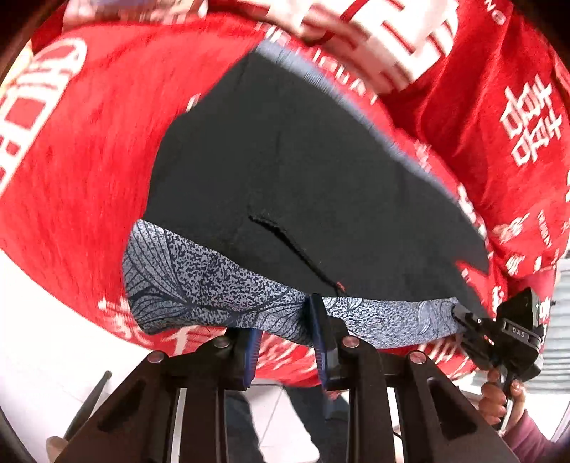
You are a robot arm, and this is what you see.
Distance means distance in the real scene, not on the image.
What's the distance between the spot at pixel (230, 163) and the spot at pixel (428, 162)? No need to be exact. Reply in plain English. The Euclidean distance from the spot at pixel (230, 163) to the spot at pixel (428, 162) measures 42 cm.
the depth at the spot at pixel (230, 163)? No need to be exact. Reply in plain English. From the lens, the spot at pixel (230, 163) is about 15 cm away.
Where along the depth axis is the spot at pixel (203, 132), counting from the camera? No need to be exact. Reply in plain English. The camera is separated from the spot at pixel (203, 132) by 14 cm.
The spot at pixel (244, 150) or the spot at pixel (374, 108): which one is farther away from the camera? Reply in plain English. Comparing how far the spot at pixel (244, 150) and the spot at pixel (374, 108) are from the camera, the farther is the spot at pixel (374, 108).
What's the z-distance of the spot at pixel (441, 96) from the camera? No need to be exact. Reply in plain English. The camera sees the spot at pixel (441, 96) at a depth of 27 cm.
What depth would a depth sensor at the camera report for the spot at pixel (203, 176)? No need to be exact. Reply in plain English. The spot at pixel (203, 176) has a depth from the camera of 14 cm.
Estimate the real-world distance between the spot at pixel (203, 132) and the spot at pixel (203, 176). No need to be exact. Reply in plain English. The direct distance between the spot at pixel (203, 132) and the spot at pixel (203, 176) works out to 4 cm.
